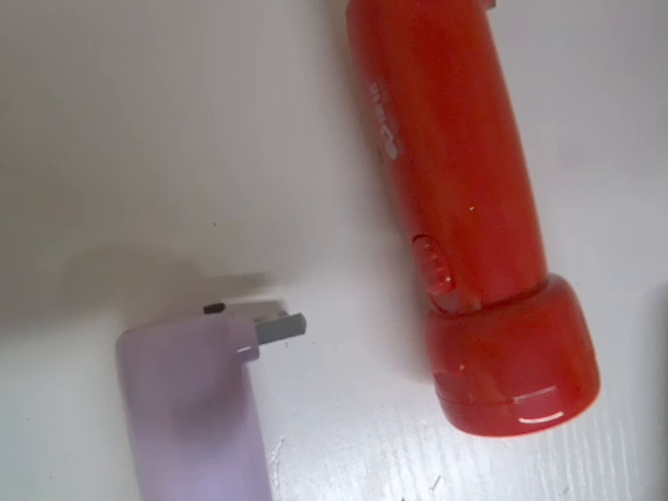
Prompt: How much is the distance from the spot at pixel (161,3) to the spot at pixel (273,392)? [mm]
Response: 114

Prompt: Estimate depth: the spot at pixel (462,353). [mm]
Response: 145

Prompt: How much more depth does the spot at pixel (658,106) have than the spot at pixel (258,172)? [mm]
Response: 34

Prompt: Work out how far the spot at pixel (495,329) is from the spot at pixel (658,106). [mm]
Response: 105

